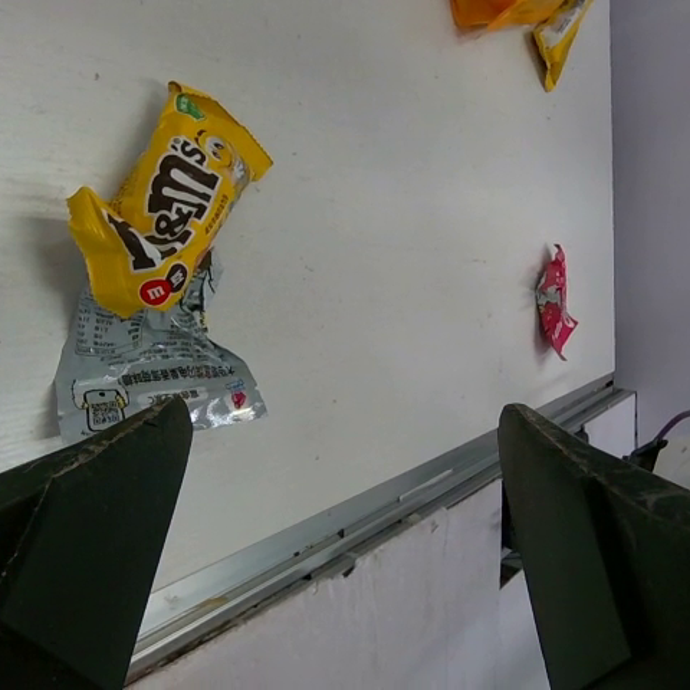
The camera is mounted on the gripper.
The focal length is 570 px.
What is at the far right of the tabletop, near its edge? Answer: It is a small, crumpled pinkish-red wrapper or packet.
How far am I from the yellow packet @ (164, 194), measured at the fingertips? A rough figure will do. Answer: I'd put it at 14 cm.
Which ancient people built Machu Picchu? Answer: The Incas
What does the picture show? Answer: A gripper's two dark jaws are over a white tabletop with several colourful snack packets scattered on it.
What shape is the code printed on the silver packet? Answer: The printed code is square.
